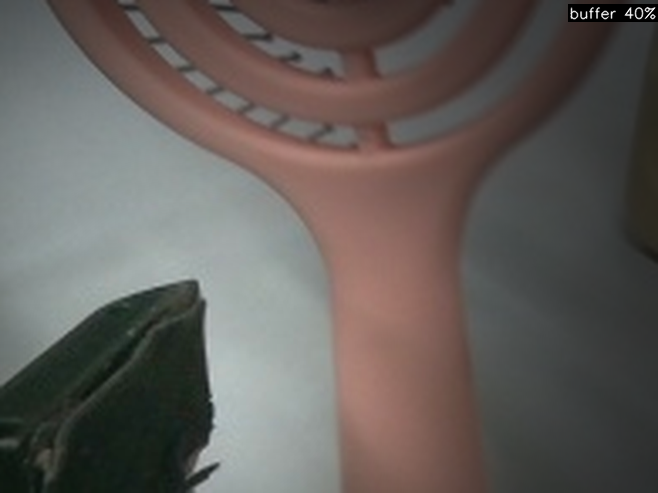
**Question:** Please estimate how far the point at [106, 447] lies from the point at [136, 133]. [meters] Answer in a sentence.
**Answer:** The 3D distance between the point at [106, 447] and the point at [136, 133] comes to 0.286 m.

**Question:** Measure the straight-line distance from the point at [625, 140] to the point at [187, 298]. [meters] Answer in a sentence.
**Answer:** The distance of the point at [625, 140] from the point at [187, 298] is about 0.250 m.

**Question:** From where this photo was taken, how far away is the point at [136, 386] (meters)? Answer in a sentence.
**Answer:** The distance between the lens and the point at [136, 386] is 0.078 m.

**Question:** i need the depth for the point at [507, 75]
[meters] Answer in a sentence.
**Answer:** Looking through the camera, the point at [507, 75] is about 0.335 m away.

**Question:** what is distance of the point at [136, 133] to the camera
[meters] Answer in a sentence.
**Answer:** The distance between the camera and the point at [136, 133] comes out to 0.343 m.

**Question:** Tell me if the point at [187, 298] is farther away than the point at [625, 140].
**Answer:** No.

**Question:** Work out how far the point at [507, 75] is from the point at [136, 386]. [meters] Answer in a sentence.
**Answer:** The straight-line distance between the point at [507, 75] and the point at [136, 386] is 0.293 m.

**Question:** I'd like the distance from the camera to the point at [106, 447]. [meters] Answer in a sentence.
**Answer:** Relative to the camera, the point at [106, 447] sits at a depth of 0.072 m.

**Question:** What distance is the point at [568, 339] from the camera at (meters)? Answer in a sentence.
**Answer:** Along the camera's viewing axis, the point at [568, 339] is 0.225 m out.

